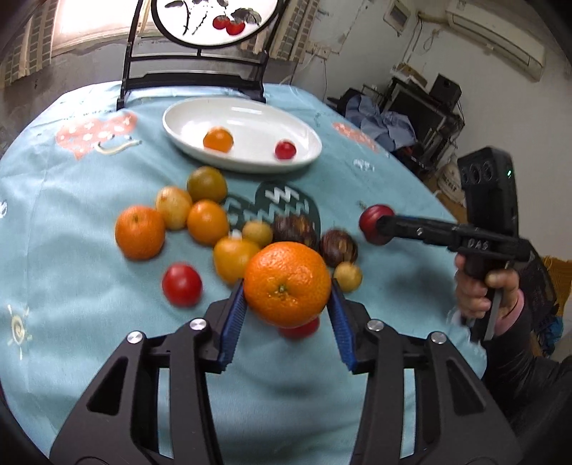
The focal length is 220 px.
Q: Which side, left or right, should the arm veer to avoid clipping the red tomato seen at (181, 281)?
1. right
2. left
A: 1
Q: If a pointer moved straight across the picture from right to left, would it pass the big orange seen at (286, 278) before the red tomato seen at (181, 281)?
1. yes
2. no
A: 1
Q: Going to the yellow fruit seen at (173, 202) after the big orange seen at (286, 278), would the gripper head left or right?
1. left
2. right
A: 1
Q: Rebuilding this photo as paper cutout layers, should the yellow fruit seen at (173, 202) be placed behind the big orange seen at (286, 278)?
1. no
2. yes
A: 2
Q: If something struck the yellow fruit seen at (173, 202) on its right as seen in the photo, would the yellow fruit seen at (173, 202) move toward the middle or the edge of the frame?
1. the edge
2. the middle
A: 1
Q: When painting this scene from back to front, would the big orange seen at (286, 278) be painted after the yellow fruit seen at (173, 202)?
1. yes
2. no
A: 1
